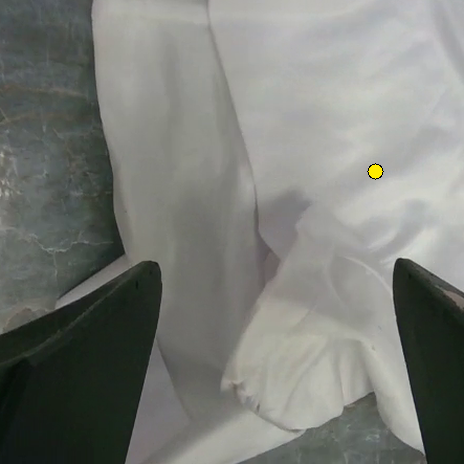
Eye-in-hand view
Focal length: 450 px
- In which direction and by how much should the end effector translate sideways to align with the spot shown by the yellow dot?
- 7cm right, more or less.
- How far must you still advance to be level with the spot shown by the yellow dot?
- I'd say 14cm.
